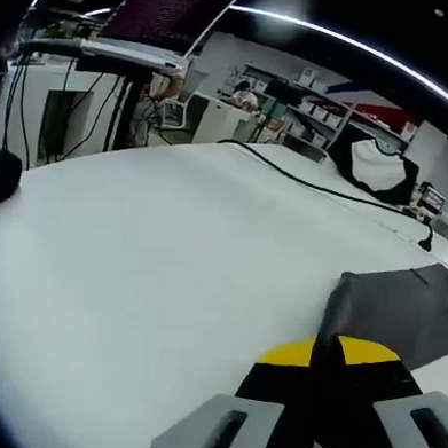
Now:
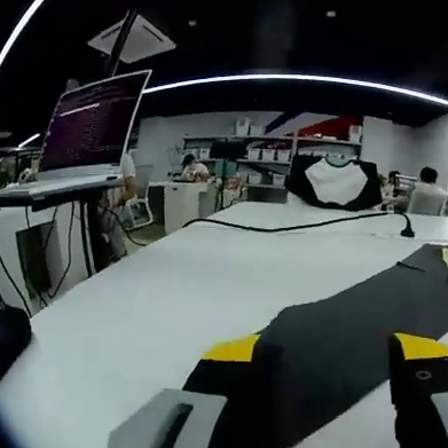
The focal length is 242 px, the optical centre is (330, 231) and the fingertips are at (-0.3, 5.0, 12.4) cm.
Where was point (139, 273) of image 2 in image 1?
[154, 167]
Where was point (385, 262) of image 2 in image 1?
[399, 263]
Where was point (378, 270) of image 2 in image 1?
[392, 268]
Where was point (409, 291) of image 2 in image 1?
[415, 302]
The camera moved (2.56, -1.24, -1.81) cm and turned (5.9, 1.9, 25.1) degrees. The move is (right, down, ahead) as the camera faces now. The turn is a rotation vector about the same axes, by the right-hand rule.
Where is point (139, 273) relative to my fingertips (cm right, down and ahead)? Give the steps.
Same point in image 1: (154, 167)
Lens distortion: too large to triangulate
Depth by eye: about 22.3 cm
Right of the camera: about -23.3 cm
Down from the camera: about 5.1 cm
From the fingertips = (right, down, depth) - fingertips = (-23.3, 5.1, 22.3) - (-0.3, 5.0, 12.4) = (-23.0, 0.1, 9.9) cm
Between the fingers? no
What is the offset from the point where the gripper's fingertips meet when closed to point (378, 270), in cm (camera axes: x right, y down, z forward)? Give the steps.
Same point in image 1: (392, 268)
Lens distortion: small
With the camera's turn undone = (392, 268) rotated by (-5.9, -1.9, -25.1) degrees = (400, 264)
Shift in x = 400 - 378 = 22 px
Pixels from centre = 400 - 330 = 70 px
Depth = (focal length * move right - pixels from centre * move ahead) / shift = (242 * 2.56 - 70 * (-1.81)) / 22 = (619.52 - (-126.7)) / 22 = 746.22 / 22 = 33.9 cm
Right of the camera: about 7.0 cm
Down from the camera: about 5.7 cm
From the fingertips = (right, down, depth) - fingertips = (7.0, 5.7, 33.9) - (-0.3, 5.0, 12.4) = (7.3, 0.7, 21.5) cm
Between the fingers? no
